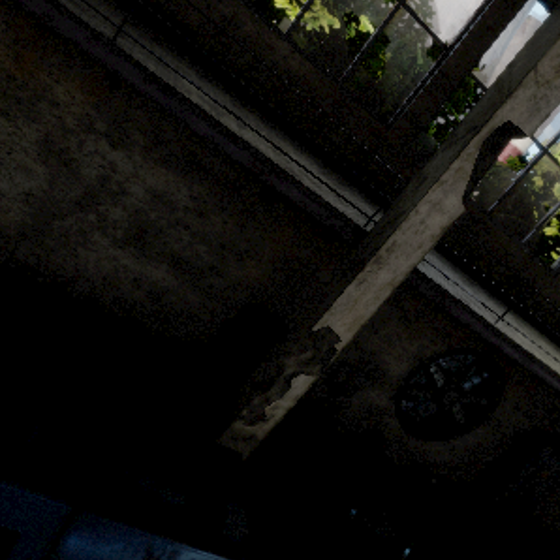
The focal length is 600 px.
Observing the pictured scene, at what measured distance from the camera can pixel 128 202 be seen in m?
8.80

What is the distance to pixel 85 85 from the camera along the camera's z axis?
811 centimetres

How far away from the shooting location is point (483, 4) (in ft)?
26.8

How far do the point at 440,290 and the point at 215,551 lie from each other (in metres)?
3.98

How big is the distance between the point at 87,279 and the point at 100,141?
2.02 metres

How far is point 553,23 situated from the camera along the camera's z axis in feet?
18.5

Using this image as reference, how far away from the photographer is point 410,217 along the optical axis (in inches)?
238

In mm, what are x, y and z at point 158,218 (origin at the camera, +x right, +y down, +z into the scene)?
(-1662, -811, 8953)

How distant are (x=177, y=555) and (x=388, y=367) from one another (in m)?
6.66

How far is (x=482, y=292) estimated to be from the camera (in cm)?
940

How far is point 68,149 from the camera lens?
8.43 metres

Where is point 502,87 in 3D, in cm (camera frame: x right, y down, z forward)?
(218, -184, 581)

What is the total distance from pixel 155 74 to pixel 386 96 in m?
18.7

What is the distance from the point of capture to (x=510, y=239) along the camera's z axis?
9.69m

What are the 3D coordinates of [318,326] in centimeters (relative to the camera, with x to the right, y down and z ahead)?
(44, 53, 650)

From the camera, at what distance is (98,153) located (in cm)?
848

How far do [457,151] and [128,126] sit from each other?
14.7ft
